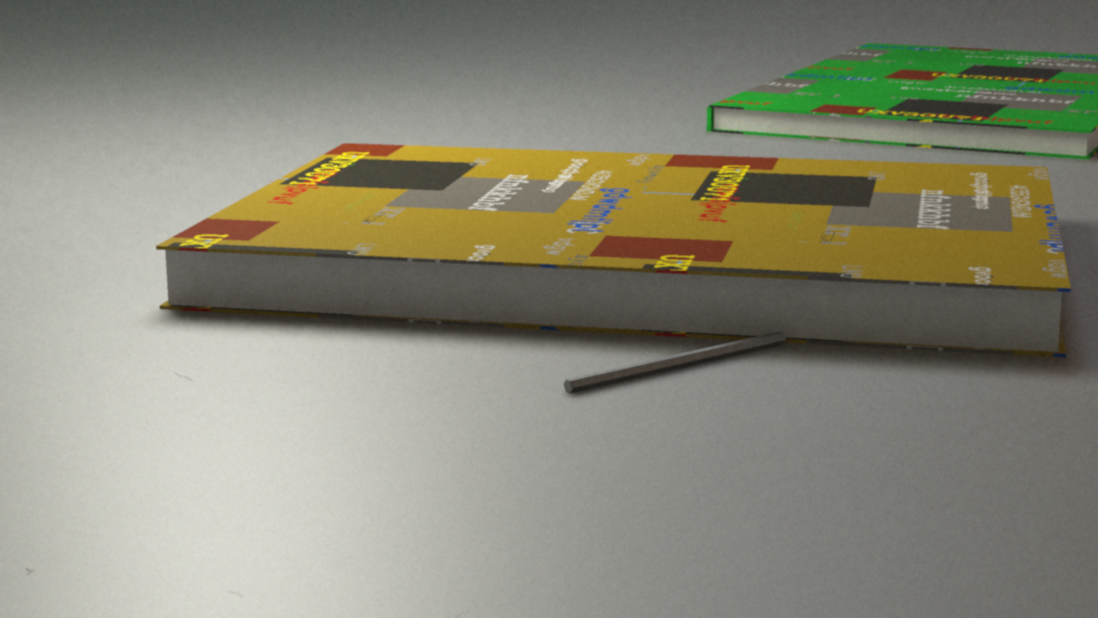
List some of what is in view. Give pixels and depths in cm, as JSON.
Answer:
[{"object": "book", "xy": [643, 247], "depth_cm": 51.5}]

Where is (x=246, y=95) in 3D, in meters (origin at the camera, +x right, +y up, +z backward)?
(-0.143, 0.101, -0.905)

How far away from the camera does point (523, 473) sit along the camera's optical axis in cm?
39.5

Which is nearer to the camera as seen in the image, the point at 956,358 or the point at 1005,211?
the point at 956,358

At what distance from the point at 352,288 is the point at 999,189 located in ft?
0.688

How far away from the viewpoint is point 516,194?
586 millimetres

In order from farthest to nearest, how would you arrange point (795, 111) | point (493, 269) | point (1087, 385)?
point (795, 111), point (493, 269), point (1087, 385)

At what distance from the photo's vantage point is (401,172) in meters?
0.620

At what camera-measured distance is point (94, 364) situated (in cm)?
47.3

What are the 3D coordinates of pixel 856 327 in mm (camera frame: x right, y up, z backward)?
(78, -5, -486)

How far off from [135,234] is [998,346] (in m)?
0.283

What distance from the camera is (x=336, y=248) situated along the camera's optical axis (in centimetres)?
51.6

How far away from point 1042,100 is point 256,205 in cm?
38.1

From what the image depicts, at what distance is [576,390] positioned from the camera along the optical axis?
449mm

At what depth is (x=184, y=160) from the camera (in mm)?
741

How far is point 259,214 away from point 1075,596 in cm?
29.8

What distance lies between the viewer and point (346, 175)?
0.616m

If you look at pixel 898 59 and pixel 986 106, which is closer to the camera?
pixel 986 106
